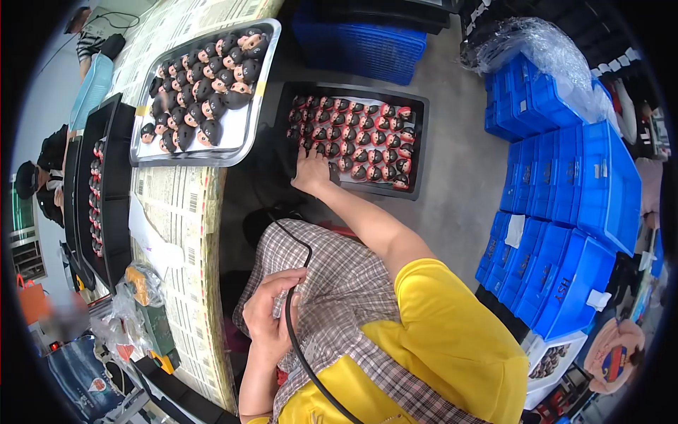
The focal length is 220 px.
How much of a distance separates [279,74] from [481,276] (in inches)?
64.42

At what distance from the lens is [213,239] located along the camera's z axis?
0.322 m

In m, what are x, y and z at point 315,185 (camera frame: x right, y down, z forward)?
(-0.065, -0.058, 0.488)

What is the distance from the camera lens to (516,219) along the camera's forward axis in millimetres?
768

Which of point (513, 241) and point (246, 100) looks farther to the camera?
point (513, 241)

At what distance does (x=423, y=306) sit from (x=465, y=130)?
3.564ft

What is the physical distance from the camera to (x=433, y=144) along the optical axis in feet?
3.291

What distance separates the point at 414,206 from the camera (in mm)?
993

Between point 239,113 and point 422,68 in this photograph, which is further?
point 422,68

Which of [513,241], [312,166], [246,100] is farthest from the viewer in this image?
[513,241]

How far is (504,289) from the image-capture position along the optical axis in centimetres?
75.1

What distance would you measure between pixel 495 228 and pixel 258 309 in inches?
46.84

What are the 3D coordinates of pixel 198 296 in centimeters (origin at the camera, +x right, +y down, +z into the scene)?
(-27.9, 16.1, 32.4)

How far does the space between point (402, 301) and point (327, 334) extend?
0.419 ft

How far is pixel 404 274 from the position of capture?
0.280 metres

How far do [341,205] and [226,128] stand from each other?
0.261 m

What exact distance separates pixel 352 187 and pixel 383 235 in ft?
1.109

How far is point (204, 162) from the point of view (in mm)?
274

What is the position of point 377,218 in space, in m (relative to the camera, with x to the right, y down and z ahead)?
(0.057, 0.013, 0.385)

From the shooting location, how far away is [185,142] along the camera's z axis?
275 mm

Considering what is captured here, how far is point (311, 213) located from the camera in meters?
1.110

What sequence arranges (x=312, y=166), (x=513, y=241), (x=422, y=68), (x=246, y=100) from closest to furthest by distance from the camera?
(x=246, y=100) → (x=312, y=166) → (x=513, y=241) → (x=422, y=68)

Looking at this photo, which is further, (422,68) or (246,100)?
(422,68)
